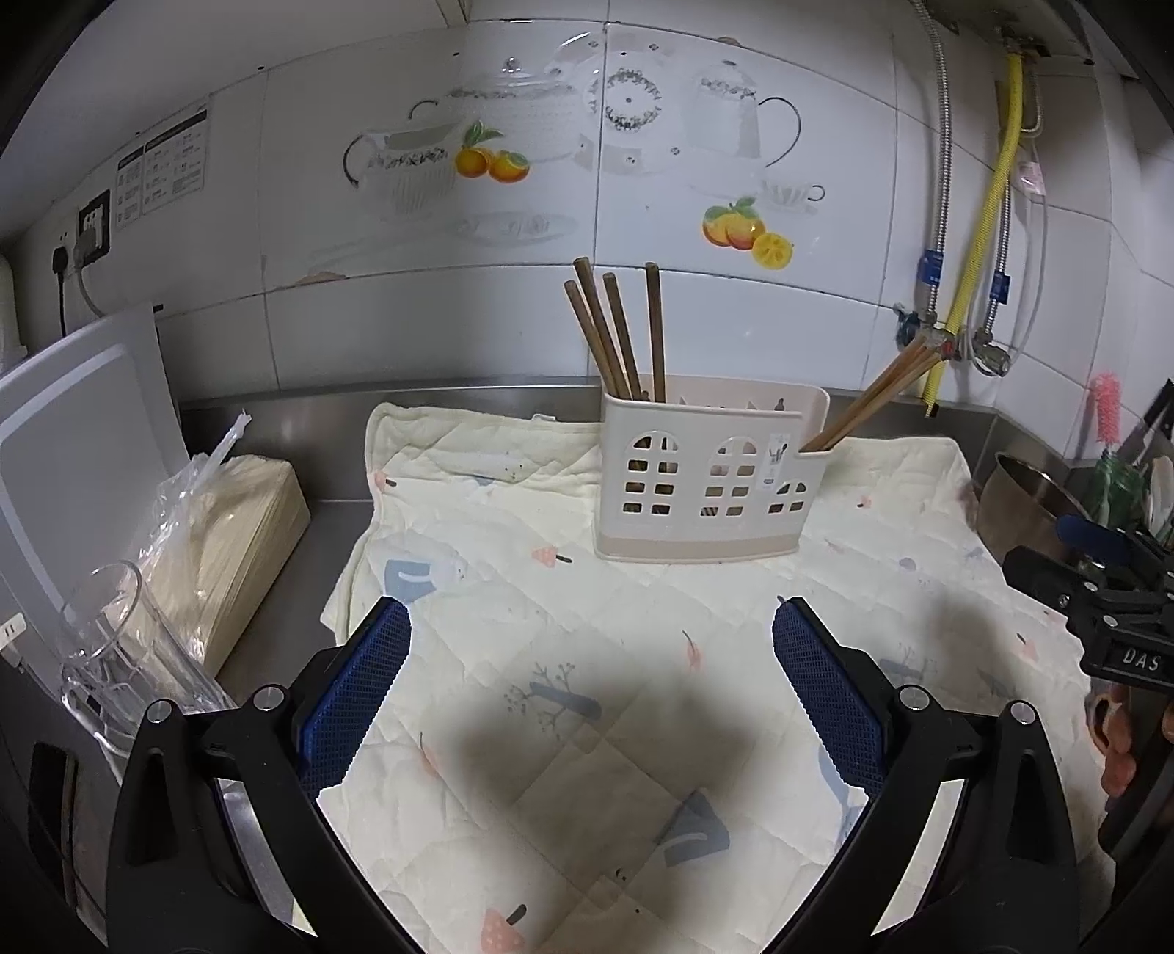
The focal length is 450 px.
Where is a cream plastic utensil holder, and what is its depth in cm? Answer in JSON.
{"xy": [706, 475], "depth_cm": 33.0}
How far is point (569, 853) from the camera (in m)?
0.169
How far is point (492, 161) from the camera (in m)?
0.313
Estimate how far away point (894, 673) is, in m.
0.260
